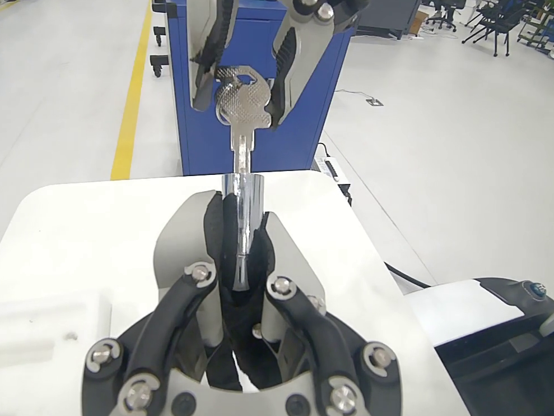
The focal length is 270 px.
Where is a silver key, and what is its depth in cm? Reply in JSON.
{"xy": [241, 102], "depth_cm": 12.8}
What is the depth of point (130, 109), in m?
1.877
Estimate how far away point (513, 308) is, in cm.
65.1
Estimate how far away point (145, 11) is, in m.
3.592
